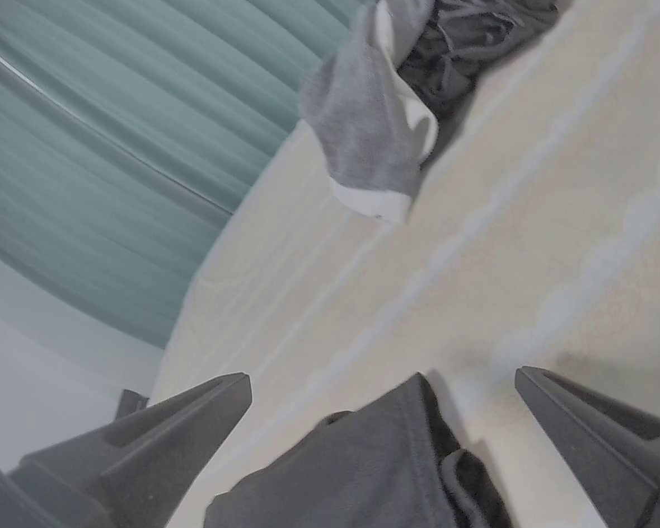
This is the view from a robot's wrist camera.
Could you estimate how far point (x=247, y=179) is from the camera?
Estimated at 159.9 cm.
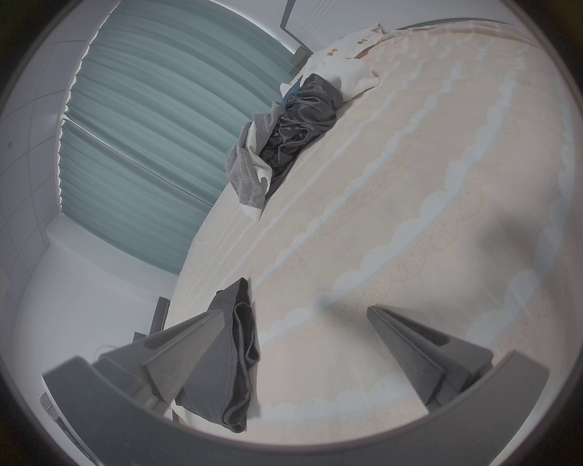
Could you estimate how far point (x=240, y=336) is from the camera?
Estimated at 14.9 cm.
